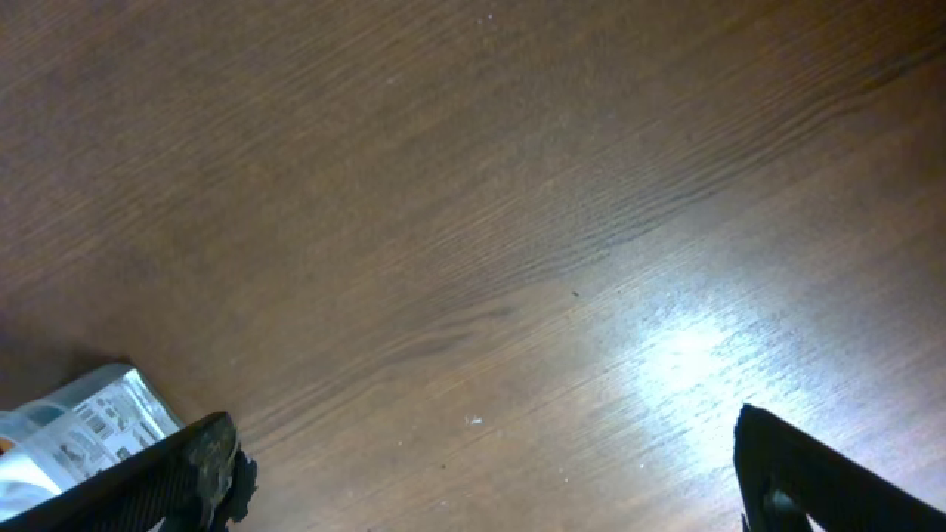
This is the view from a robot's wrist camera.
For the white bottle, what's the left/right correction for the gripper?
20.9 cm to the left.
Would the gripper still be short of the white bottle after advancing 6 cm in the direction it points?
Yes.
